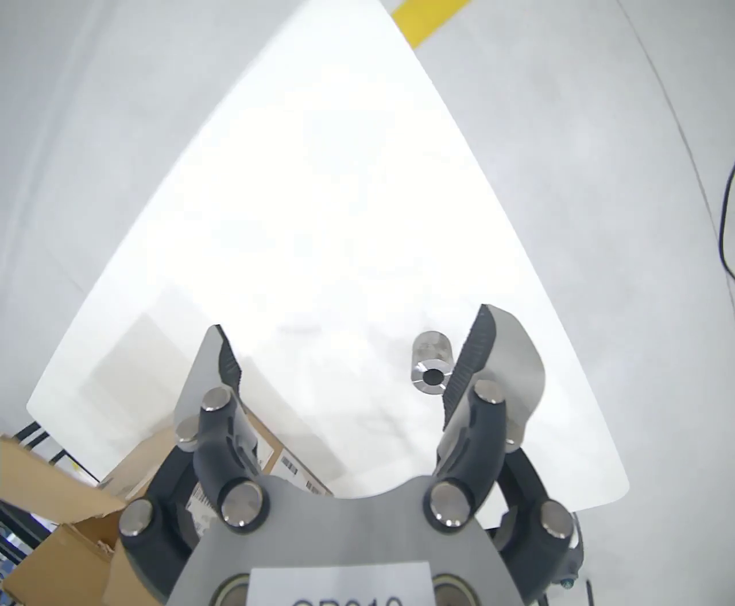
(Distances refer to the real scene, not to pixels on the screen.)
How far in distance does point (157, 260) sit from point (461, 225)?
330 millimetres

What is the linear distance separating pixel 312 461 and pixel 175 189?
0.390 metres

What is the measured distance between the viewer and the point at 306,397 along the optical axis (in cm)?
35.3

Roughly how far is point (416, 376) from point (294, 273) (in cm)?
15.4

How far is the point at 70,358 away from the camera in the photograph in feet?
1.453

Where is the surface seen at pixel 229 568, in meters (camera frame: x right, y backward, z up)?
(-0.024, -0.049, -0.049)

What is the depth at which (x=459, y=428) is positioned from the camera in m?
0.074

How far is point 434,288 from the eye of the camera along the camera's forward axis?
257mm

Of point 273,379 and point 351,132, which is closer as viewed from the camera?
point 351,132

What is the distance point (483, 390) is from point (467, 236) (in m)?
0.183

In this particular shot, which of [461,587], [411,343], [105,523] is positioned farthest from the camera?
[105,523]

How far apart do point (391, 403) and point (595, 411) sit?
8.25 inches

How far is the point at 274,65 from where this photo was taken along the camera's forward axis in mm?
209

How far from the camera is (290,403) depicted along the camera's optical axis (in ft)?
1.191

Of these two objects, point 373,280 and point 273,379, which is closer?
point 373,280

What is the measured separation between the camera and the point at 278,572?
48 millimetres

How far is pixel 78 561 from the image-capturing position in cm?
34.4

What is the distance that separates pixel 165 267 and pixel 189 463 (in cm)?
31.0

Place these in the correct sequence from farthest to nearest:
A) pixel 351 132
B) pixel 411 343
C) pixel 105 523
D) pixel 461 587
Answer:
pixel 105 523 → pixel 411 343 → pixel 351 132 → pixel 461 587

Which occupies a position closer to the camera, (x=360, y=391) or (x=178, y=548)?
(x=178, y=548)

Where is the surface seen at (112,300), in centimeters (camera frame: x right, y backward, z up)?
(-33.4, -36.2, 0.2)

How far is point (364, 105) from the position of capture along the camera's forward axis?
207 mm

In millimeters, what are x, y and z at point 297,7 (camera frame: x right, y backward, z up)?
(-47, -191, 222)
